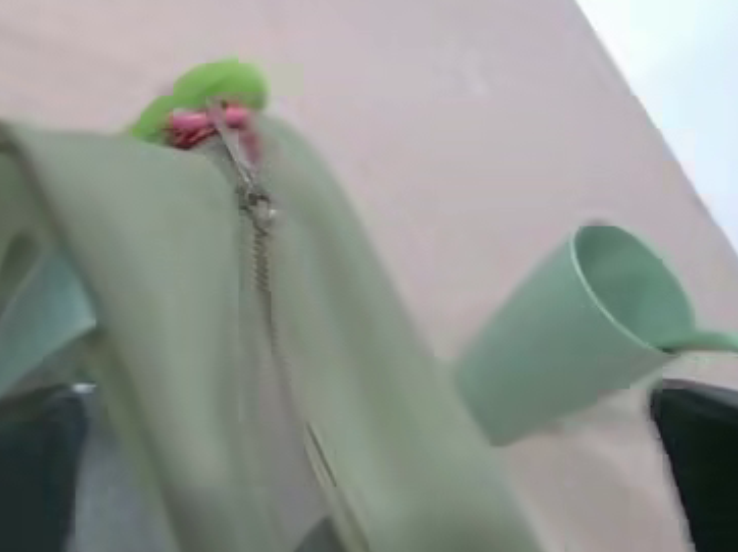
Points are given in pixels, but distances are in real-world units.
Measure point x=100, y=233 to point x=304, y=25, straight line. 44 centimetres or so.
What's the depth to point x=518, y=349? Close to 37 centimetres.
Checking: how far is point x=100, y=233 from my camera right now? About 13 centimetres from the camera.
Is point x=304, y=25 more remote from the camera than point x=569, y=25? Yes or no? no
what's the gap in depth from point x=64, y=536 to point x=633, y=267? The gap is 30 centimetres.
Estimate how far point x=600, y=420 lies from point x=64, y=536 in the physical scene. They're about 40 centimetres apart.
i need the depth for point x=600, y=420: It's 45 centimetres away.
